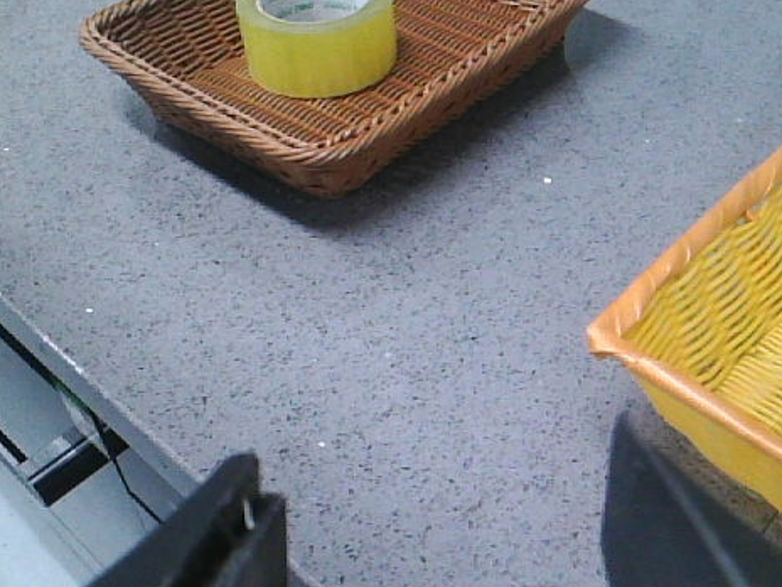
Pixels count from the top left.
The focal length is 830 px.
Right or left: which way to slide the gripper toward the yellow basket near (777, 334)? Right.
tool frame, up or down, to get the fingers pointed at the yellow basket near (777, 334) Down.
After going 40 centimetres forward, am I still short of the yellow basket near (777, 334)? No.
